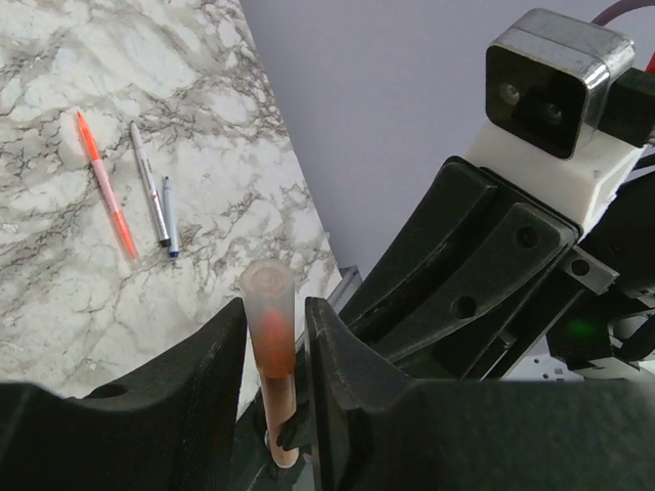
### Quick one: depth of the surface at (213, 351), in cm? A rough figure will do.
9 cm

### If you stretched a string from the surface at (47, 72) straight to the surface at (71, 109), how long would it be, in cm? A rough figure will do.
3 cm

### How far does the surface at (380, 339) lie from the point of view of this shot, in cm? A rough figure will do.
17 cm

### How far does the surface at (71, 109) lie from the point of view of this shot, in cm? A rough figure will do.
37 cm

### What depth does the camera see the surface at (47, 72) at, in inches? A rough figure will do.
14 in

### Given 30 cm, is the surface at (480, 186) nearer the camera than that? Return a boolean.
true

